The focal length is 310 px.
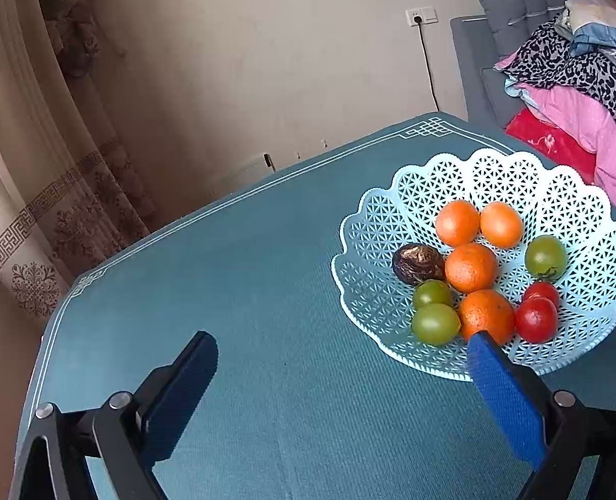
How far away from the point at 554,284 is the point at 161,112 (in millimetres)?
1454

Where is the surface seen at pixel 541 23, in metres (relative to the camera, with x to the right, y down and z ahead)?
(1.130, -1.152, 0.906)

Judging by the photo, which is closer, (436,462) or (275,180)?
(436,462)

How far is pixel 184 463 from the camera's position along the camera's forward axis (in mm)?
184

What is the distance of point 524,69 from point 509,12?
337 mm

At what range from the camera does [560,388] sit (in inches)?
5.20

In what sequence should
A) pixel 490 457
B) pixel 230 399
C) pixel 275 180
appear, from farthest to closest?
pixel 275 180, pixel 230 399, pixel 490 457

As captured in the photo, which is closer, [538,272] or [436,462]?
[436,462]

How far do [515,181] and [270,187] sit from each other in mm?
346

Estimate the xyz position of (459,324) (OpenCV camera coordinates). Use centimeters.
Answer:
(9.0, 4.5, 16.7)

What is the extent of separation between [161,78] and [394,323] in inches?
54.80

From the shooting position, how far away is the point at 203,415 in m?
0.214

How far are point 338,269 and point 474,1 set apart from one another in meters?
1.859

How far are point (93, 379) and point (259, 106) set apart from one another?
50.21 inches

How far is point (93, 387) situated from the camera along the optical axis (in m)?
0.265

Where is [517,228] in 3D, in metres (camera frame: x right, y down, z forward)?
(0.165, -0.018, 0.207)

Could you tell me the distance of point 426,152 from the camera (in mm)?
398

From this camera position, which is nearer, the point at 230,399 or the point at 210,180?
the point at 230,399

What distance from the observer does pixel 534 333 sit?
0.142m

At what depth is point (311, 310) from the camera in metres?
0.262

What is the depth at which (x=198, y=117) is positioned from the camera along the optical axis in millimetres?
1241

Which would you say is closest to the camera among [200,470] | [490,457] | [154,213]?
[490,457]

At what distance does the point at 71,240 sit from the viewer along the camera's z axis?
0.631 metres
